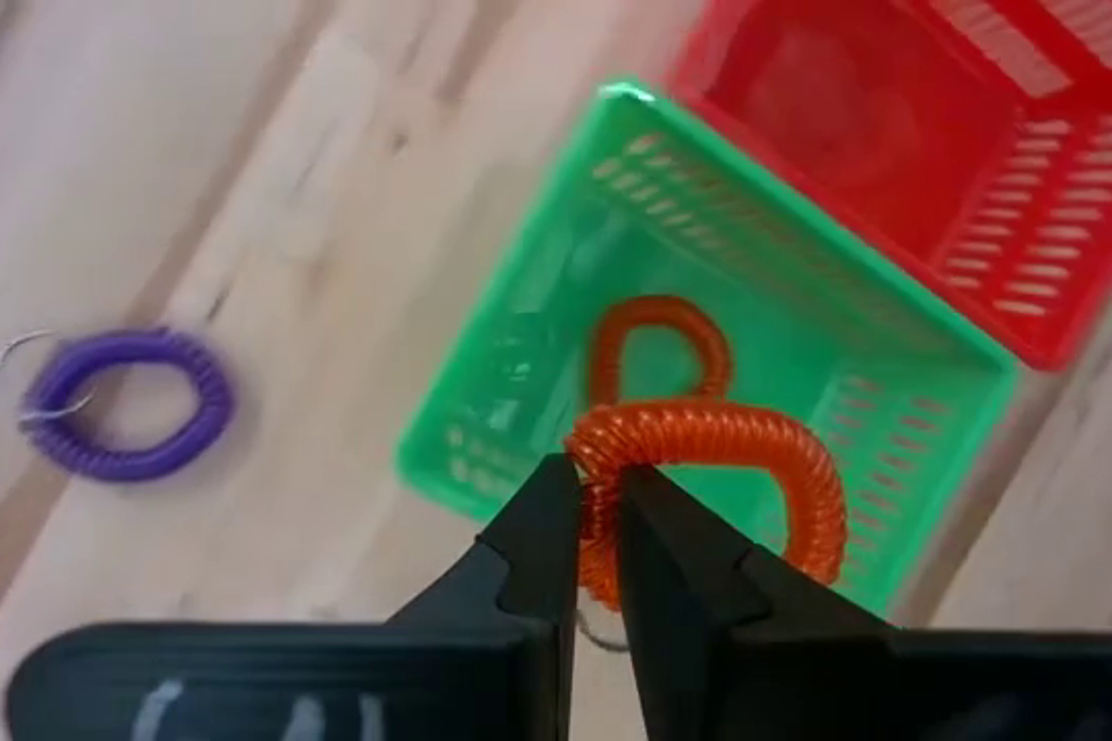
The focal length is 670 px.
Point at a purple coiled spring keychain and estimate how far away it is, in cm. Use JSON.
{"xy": [161, 346], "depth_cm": 18.7}
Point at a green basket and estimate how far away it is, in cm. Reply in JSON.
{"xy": [666, 217], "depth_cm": 21.2}
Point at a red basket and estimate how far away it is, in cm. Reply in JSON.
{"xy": [977, 122], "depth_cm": 24.4}
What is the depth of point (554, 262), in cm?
21.3
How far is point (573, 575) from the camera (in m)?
0.07
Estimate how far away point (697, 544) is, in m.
0.07
